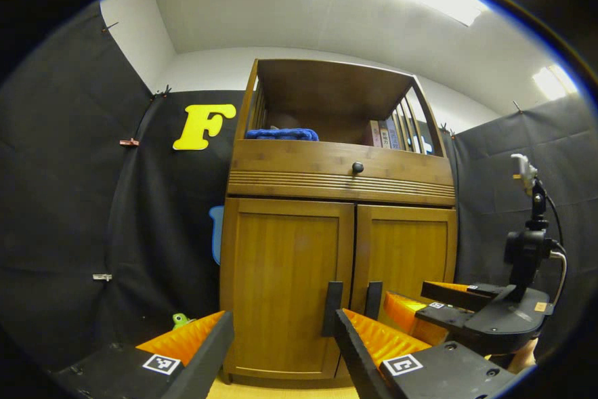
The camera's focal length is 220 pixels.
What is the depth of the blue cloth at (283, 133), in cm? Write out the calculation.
Actual span ≈ 18.6 cm
Edges: (246, 132), (317, 135)
Span in the image = sqrt((317 - 246)^2 + (135 - 132)^2) = 71 px
Distance from the camera = focal length * actual span / span in the image = 220 * 18.6 / 71 = 57.6 cm
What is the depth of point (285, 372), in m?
0.40
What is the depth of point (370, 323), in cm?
11.3
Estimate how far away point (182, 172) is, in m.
0.88
